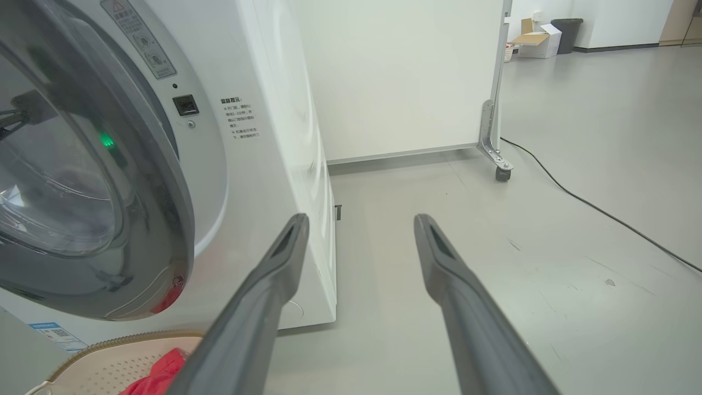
| the surface at (414, 364) distance to camera | 47 centimetres |
| point-to-point distance the surface at (500, 201)–the surface at (481, 204) | 6 centimetres |
| lens-to-surface at (500, 201) distance | 80 centimetres |
| front-most of the surface at (517, 105), the surface at (633, 26) | the surface at (517, 105) |
| distance from camera to the surface at (481, 204) | 81 centimetres |
| true distance the surface at (414, 364) to the surface at (224, 18) | 55 centimetres |
| closer to camera (the surface at (399, 145) vs the surface at (224, 18)) | the surface at (224, 18) |
